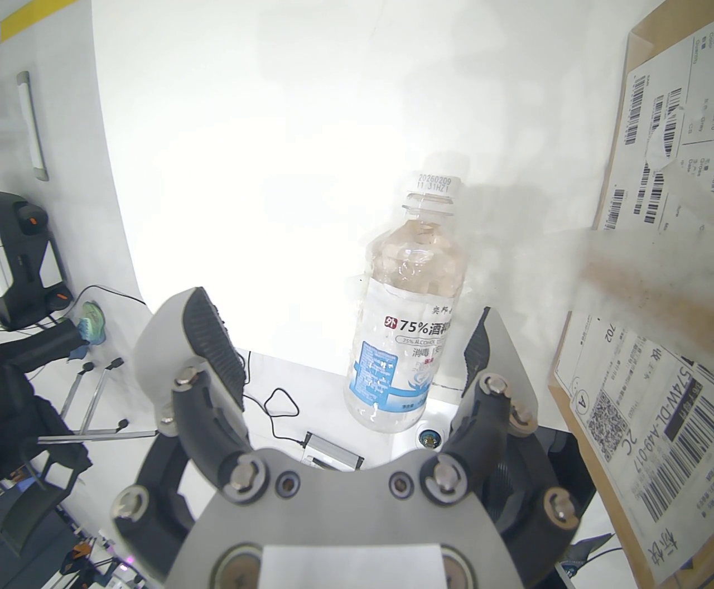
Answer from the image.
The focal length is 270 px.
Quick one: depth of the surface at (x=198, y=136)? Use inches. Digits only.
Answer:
8.7
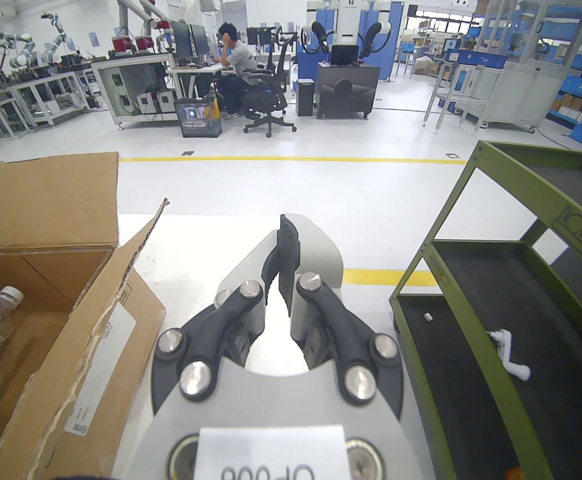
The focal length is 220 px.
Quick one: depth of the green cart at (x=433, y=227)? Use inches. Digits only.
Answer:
25.1
